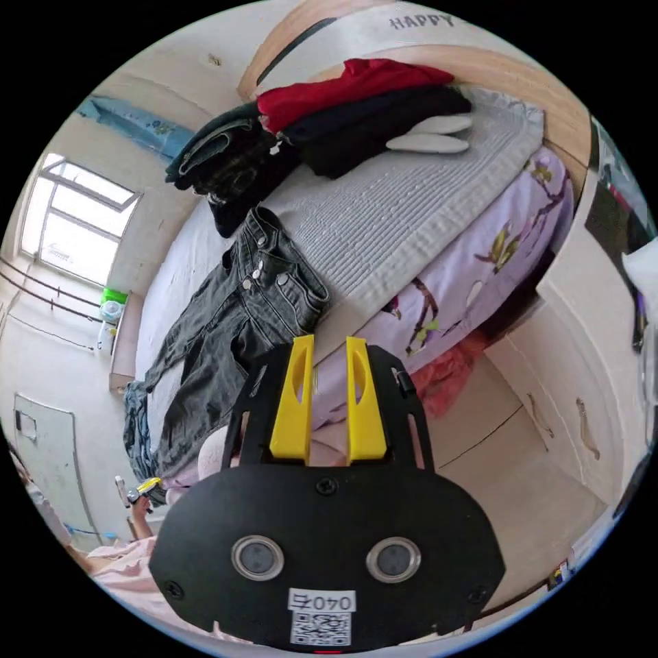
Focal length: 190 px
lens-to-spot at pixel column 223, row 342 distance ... 337 mm.
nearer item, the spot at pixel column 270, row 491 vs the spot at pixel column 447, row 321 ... The spot at pixel column 270, row 491.
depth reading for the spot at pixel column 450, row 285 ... 195 mm.
